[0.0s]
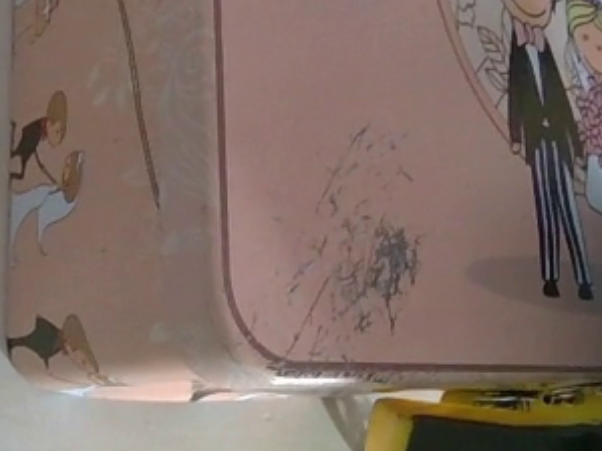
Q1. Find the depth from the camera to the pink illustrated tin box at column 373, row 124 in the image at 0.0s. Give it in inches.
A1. 6.1 inches

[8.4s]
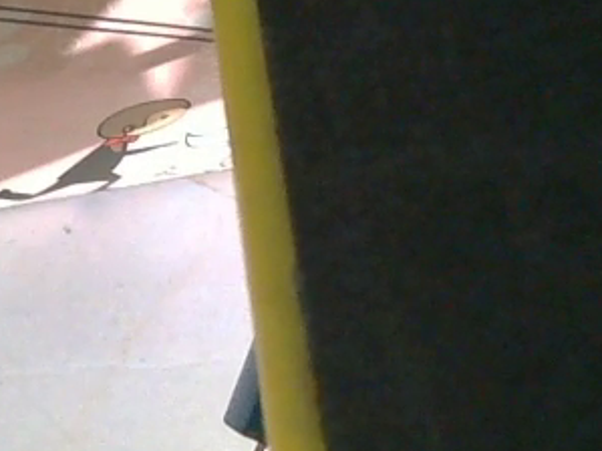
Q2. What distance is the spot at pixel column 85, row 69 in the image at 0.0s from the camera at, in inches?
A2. 6.4 inches

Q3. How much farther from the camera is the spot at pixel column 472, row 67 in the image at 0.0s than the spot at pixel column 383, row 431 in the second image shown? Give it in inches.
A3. 5.6 inches

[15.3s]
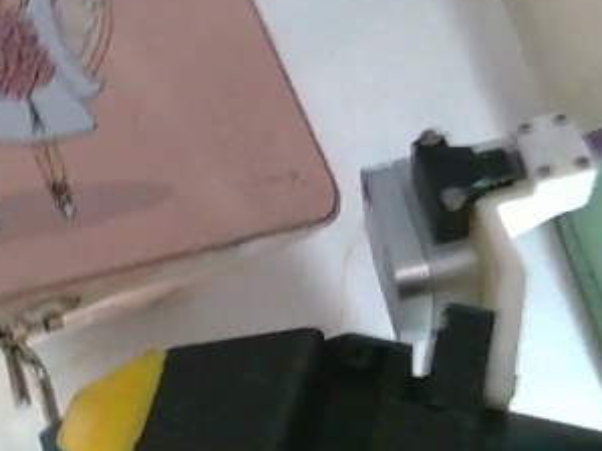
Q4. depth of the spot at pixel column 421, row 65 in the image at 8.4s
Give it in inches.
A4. 1.5 inches

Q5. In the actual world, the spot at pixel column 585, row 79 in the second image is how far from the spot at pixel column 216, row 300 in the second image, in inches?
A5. 4.5 inches

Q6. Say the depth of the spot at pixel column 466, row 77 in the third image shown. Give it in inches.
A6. 23.1 inches

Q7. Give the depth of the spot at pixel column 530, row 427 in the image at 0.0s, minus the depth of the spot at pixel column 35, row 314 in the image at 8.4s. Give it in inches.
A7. 1.8 inches

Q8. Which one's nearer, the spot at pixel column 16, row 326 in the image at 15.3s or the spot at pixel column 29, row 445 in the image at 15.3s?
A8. the spot at pixel column 16, row 326 in the image at 15.3s

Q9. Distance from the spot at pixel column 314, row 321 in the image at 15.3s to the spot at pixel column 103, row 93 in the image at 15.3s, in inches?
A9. 7.3 inches

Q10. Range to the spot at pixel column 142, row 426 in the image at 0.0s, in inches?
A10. 7.9 inches

